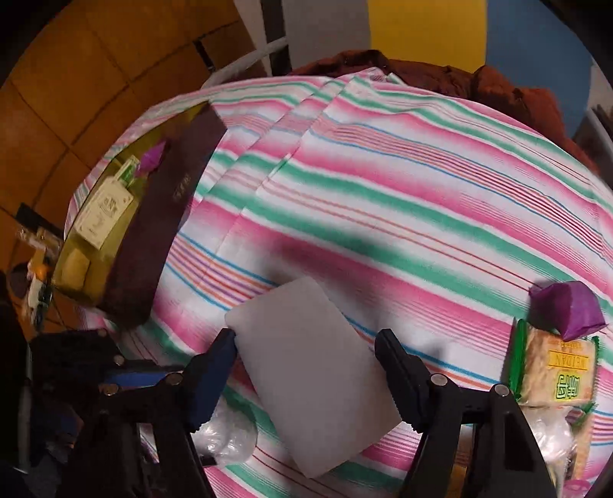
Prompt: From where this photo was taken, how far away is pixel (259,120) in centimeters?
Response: 26.3 cm.

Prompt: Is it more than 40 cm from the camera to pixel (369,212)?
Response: No.

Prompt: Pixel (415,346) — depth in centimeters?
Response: 12.5 cm.

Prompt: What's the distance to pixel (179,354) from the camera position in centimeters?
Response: 15.3 cm.

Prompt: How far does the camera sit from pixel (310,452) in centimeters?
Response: 7.8 cm.

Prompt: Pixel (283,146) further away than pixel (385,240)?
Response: Yes.

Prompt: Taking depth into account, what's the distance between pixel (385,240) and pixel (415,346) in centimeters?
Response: 7.3 cm.

